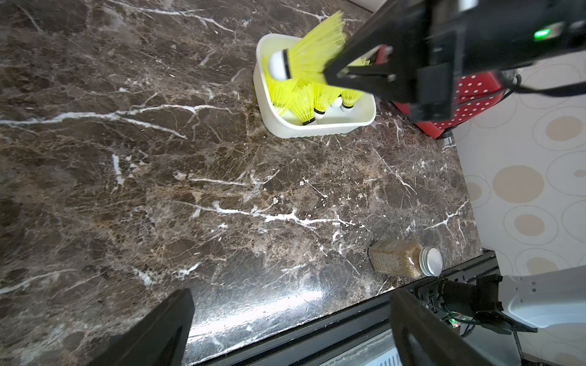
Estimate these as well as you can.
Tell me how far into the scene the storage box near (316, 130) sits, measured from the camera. 35.8 cm
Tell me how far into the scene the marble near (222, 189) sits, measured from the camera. 31.8 cm
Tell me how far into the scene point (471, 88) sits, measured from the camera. 45.5 cm
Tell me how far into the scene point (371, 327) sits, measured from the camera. 38.8 cm
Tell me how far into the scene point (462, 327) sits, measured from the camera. 49.4 cm
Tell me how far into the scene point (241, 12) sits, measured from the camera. 40.3 cm
